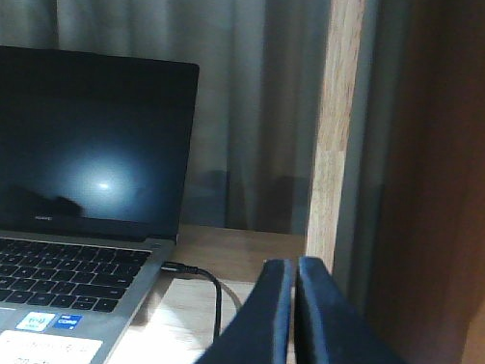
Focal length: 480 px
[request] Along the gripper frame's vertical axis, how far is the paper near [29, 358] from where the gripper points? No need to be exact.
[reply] down 19cm
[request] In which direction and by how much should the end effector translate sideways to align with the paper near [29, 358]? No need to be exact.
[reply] left 19cm
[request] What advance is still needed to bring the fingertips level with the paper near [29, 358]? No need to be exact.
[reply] 19cm
